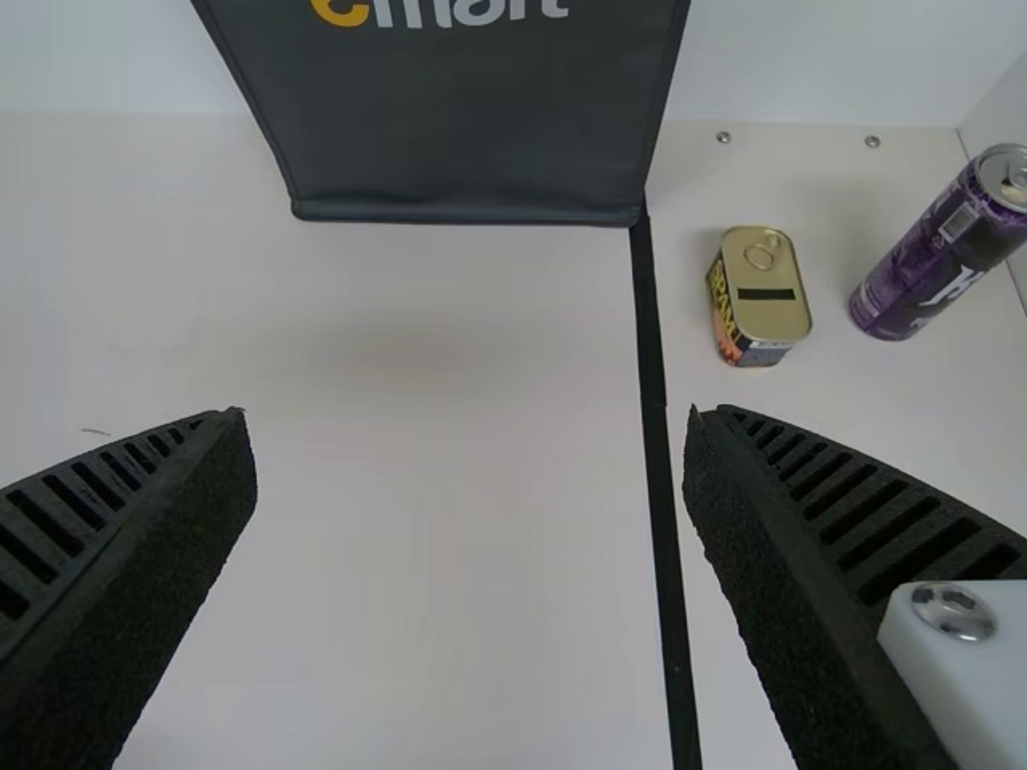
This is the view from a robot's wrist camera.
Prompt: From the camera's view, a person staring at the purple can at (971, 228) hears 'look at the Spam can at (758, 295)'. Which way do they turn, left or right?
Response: Left

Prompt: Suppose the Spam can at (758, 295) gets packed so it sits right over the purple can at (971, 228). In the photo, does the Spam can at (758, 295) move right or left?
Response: Right

